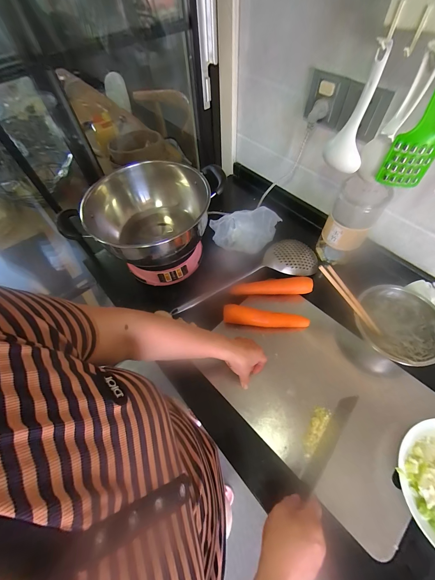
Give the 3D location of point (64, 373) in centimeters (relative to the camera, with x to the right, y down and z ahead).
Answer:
(-12.5, 6.8, 19.8)

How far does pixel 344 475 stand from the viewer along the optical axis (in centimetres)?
40.6

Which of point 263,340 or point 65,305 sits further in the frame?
point 263,340

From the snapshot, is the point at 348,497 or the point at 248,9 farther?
the point at 248,9

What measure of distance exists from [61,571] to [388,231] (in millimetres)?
718

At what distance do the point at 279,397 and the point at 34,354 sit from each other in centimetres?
42.4

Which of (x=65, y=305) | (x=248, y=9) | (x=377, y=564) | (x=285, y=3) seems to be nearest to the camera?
(x=65, y=305)

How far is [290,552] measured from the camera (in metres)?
0.28

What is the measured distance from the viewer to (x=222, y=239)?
66.0 cm

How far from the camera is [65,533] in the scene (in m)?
0.14

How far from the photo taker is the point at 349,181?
1.661 ft

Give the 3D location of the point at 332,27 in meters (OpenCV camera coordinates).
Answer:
(0.208, -0.473, 0.433)

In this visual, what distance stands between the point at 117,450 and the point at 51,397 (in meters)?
0.07

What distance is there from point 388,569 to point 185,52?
1136 mm

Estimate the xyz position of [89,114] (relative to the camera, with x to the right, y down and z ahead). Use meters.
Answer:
(-0.510, -0.702, 0.965)

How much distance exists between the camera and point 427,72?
31.4 cm

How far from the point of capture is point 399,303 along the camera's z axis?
1.745 ft

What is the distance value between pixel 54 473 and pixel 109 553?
68mm

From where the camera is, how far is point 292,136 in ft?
1.97

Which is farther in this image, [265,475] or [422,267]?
[422,267]

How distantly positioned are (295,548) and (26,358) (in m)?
0.36

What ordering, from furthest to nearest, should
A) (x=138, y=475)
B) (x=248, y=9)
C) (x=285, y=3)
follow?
(x=248, y=9)
(x=285, y=3)
(x=138, y=475)

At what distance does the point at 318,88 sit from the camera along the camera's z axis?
0.49 meters
